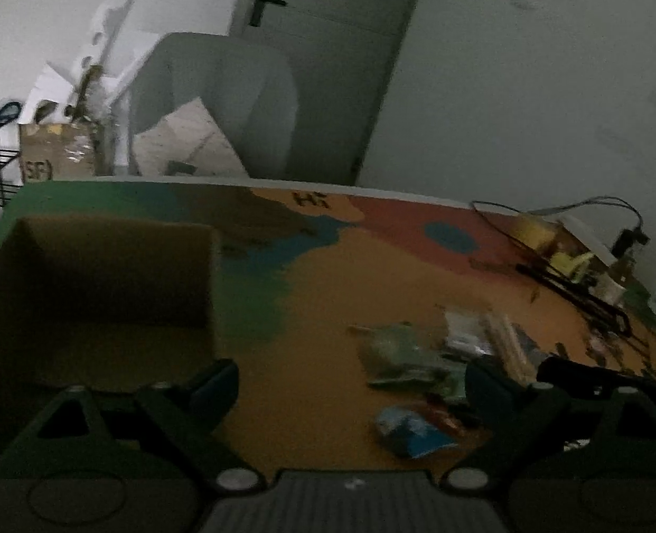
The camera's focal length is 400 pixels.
Let me know the depth of the spot at pixel x=156, y=29. I need it in centimeters. No need to be exact. Leave out the unit. -> 143
Could you estimate how far the spot at pixel x=247, y=320 is from the camera (centimeters)? No need to be exact. Leave out the unit. -> 34
What margin of depth does the spot at pixel x=102, y=170 have over the spot at pixel x=358, y=428 (centimeters)? No need to be exact. Leave out the unit. -> 129
Tell me how far into the scene the spot at pixel x=528, y=67 sits, measured from the camera. I need it in centimeters. No need to be exact. Leave out the unit. -> 106
From the camera's point of view, is the spot at pixel x=572, y=126 more than 200 cm away? (yes/no) -> No
Please give distance of the spot at pixel x=247, y=320 from the spot at pixel x=528, y=67. I need it in centimeters. No need to be exact. Leave out the unit. -> 124
Depth reading at the spot at pixel x=513, y=394 (centimeters)? No need to be exact. Leave out the unit. -> 10
